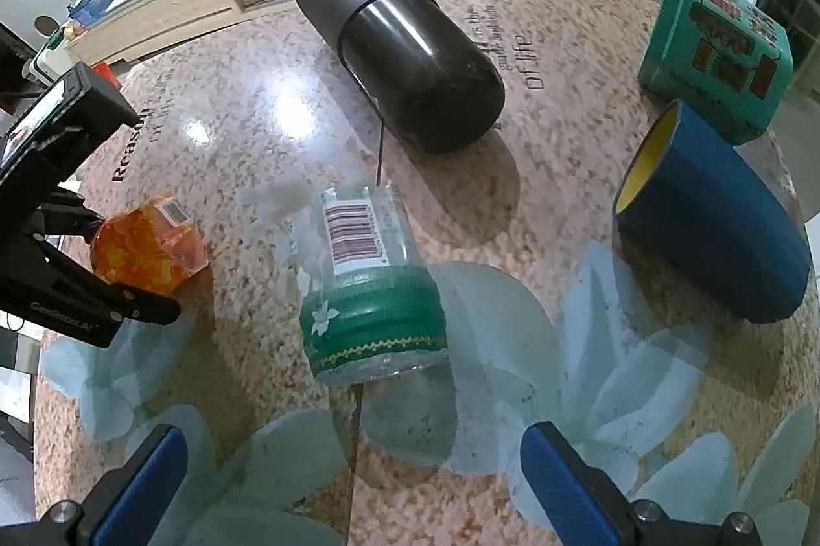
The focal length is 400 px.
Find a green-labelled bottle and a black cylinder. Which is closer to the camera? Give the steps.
Green-labelled bottle: pixel (373, 287), depth ≈ 15.5 cm
Black cylinder: pixel (405, 41), depth ≈ 17.5 cm
Comparison: 15.5 < 17.5
Closer to the camera: green-labelled bottle
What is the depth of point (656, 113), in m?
0.19
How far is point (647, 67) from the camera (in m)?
0.17
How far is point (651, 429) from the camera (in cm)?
16.2
